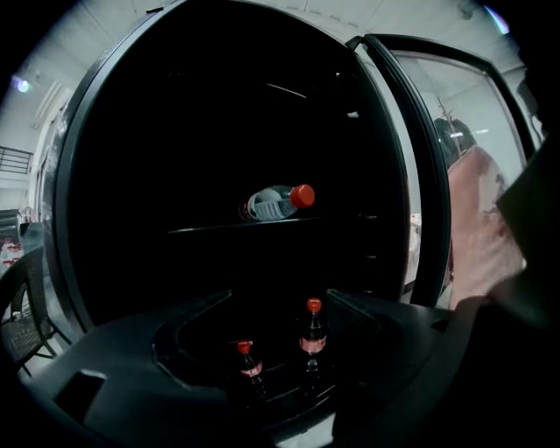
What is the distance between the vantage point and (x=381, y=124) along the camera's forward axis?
150mm

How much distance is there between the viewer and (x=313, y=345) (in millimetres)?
229

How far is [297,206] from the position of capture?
18.4 cm

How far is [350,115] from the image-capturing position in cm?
18.8

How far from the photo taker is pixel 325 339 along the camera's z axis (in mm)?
234

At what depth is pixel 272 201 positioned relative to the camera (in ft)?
0.75

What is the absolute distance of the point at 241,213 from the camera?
1.076 ft

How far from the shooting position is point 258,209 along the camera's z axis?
0.25 m

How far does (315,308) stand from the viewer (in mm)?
239
